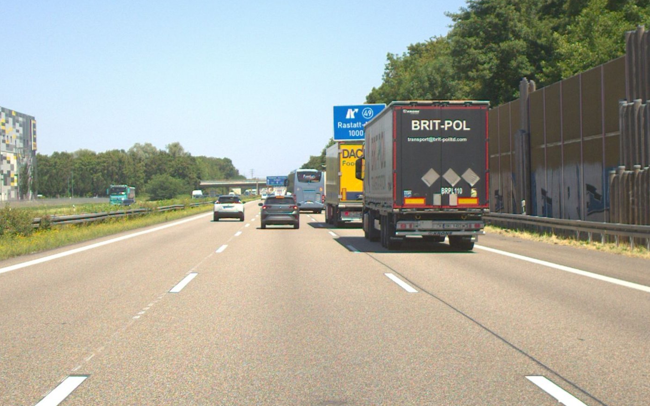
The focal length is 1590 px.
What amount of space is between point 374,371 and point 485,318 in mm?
6146

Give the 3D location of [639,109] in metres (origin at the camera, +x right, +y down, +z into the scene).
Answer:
(9.91, -2.95, 50.55)

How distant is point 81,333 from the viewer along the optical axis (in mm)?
17599

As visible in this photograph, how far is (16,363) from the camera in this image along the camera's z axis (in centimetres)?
1446

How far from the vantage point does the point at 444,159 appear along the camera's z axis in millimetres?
40897

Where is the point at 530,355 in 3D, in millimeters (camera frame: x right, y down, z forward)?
(1971, 1453, 15340)

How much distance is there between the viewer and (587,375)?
535 inches

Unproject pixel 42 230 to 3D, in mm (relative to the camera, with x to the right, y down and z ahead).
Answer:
(-8736, 841, 49038)

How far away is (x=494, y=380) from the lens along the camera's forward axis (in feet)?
43.6

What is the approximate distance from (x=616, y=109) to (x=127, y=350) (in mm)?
41306

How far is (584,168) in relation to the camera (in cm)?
6153

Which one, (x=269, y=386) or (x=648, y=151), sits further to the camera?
(x=648, y=151)

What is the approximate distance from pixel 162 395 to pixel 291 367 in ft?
7.02

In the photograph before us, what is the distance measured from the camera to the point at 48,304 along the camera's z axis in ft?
73.3

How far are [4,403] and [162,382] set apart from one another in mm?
1644

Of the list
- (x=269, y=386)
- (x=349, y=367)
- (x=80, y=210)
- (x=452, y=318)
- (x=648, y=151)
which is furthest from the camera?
(x=80, y=210)

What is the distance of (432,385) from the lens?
1283 cm

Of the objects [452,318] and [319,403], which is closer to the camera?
[319,403]

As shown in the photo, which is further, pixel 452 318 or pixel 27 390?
pixel 452 318

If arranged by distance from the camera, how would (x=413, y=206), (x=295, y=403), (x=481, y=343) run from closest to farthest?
(x=295, y=403) < (x=481, y=343) < (x=413, y=206)

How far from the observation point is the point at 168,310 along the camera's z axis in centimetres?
2119

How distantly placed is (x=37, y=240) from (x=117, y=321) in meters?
25.4

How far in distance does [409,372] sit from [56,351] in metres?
3.75
